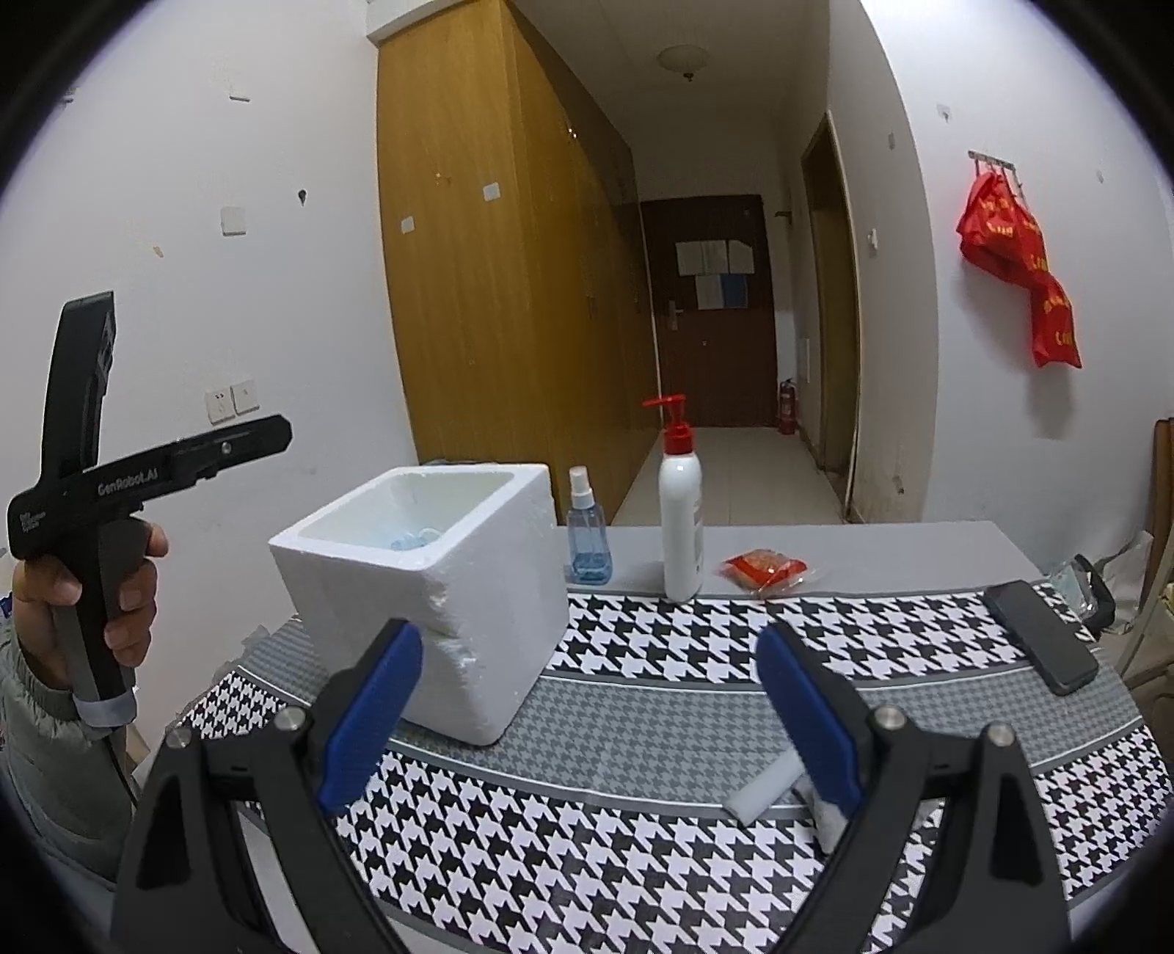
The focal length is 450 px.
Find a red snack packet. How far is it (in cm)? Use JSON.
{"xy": [760, 571], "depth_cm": 43.2}
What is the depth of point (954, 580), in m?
0.37
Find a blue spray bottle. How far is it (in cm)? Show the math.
Pixel: (585, 518)
Opposite edges: (582, 466), (593, 584)
Apparent span = √((593 - 582)² + (584 - 466)²) = 119 px
Real span ≈ 13.3 cm
Depth = focal length × real span / apparent span = 450 × 13.3 / 119 = 50.3 cm
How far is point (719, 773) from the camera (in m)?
0.25
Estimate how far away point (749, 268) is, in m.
3.22
